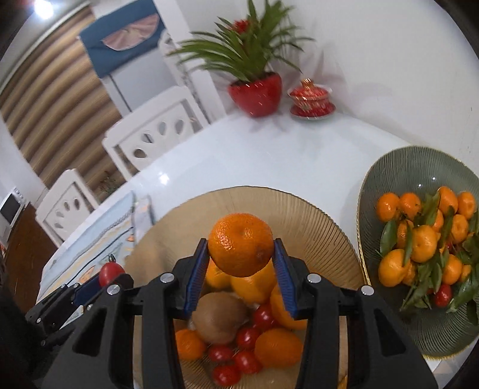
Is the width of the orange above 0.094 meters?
no
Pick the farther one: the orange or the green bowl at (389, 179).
the green bowl
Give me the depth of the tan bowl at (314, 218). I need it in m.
0.171 meters
